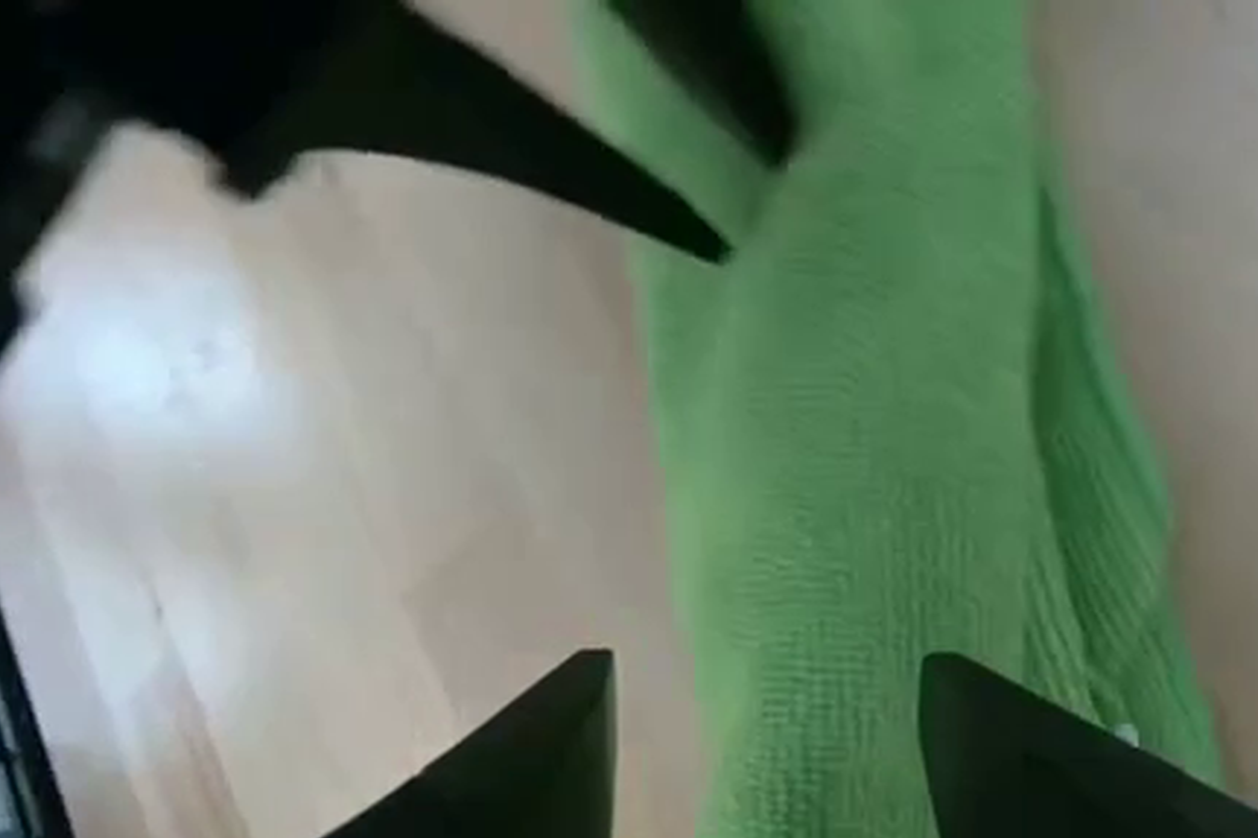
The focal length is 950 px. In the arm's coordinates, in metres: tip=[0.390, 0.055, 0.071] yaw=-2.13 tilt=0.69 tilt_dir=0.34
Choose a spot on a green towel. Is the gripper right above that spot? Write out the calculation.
Green towel: pixel (917, 497)
Going straight down, the gripper lands at: (895, 666)
Offset right in the picture ≈ 0.002 m
Offset up in the picture ≈ 0.025 m
Picture right, in the arm's axes = (cos(yaw), sin(yaw)) = (cos(-2.13), sin(-2.13)) = (-0.531, -0.848)
Picture up, in the arm's axes = (-sin(yaw), cos(yaw)) = (0.848, -0.531)
Move = offset right × picture right + offset up × picture up = 0.002 × (-0.531, -0.848) + 0.025 × (0.848, -0.531) = (0.020, -0.015) m
Target = tip + move = (0.390, 0.055) + (0.020, -0.015) = (0.410, 0.040) m
Length of the move = √(0.020² + (-0.015)²) = 0.025 m
Lined up (within 0.02 m)? 0.025 ≥ 0.02, so no
